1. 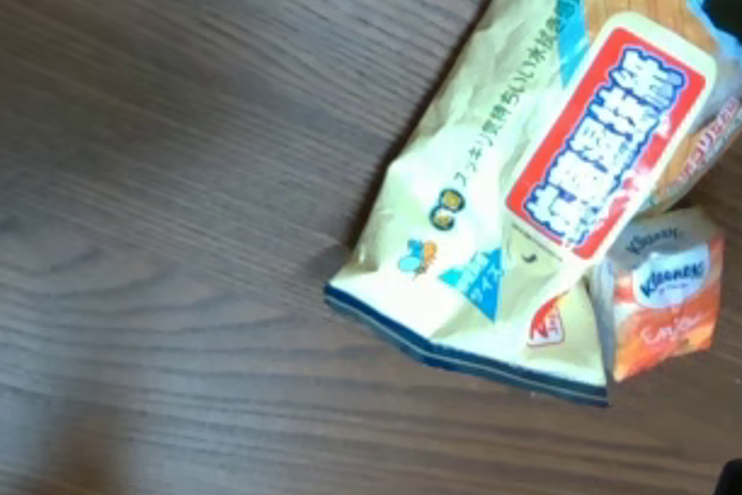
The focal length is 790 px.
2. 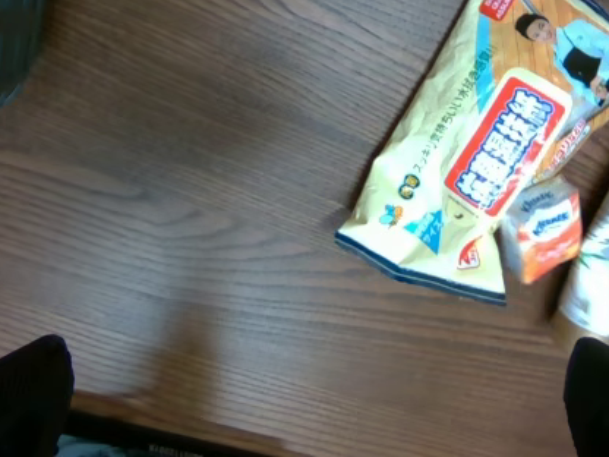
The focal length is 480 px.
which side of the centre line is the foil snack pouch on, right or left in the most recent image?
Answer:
Right
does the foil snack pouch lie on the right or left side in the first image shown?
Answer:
Right
